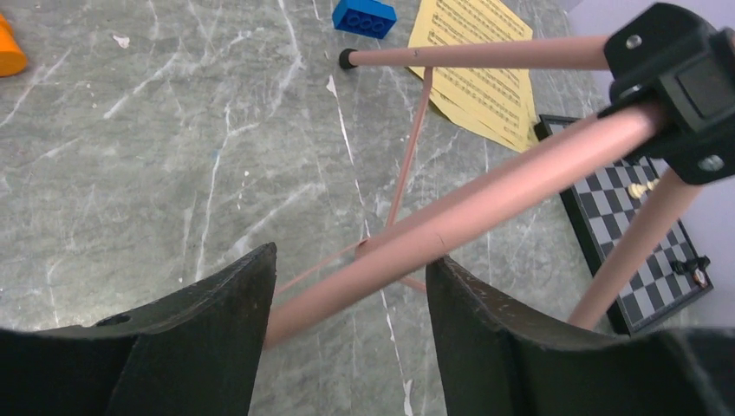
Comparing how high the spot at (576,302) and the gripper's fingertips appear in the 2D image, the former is lower.
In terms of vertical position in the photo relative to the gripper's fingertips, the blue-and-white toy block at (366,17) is further up.
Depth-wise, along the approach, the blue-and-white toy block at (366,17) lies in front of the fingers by 33cm.
